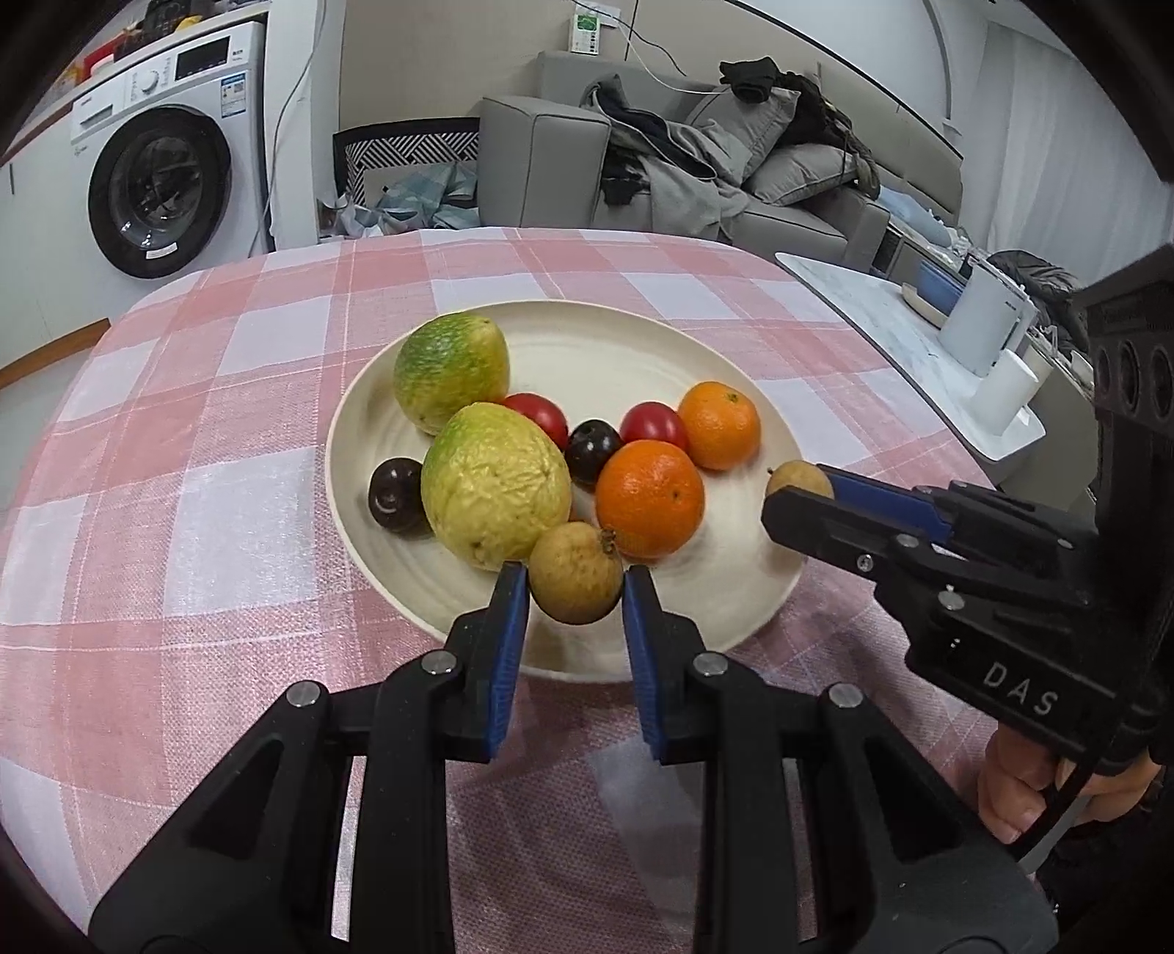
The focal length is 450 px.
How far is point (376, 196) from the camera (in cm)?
131.2
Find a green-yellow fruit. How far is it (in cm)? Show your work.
Pixel: (495, 481)
Opposite edges: (437, 536), (545, 434)
Span in pixels = sqrt((545 - 437)**2 + (536 - 434)**2) = 149 px
Actual span ~ 4.4 cm
Distance = focal length * actual span / span in pixels = 450 * 4.4 / 149 = 13.3 cm
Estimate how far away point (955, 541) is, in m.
0.112
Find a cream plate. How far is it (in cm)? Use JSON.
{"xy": [593, 359], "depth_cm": 23.8}
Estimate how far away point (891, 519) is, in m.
0.106
